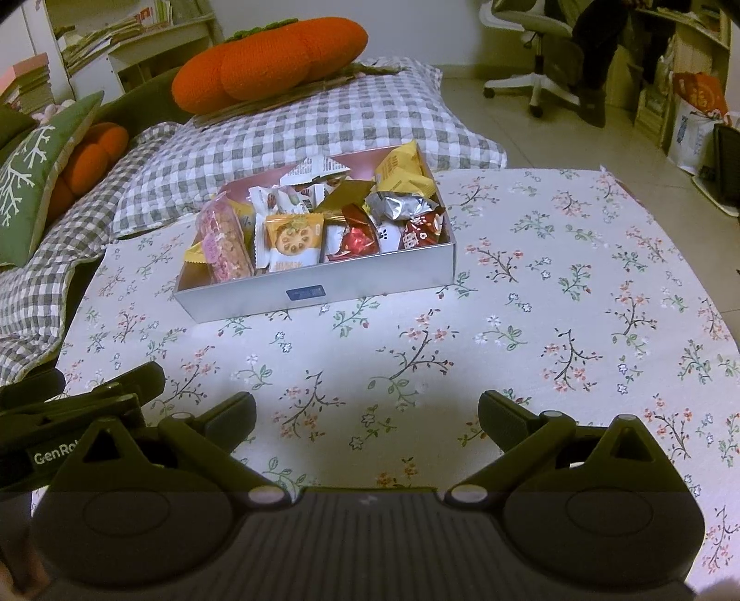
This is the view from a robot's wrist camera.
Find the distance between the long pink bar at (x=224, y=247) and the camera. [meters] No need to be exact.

~0.28 m

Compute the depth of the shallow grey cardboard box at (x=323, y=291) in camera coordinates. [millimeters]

~284 mm

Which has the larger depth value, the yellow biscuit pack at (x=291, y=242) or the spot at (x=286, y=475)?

the yellow biscuit pack at (x=291, y=242)

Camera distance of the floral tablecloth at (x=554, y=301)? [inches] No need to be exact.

~10 in

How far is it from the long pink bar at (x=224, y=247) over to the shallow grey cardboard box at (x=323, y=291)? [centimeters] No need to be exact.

~10 cm

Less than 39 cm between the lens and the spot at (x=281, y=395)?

yes

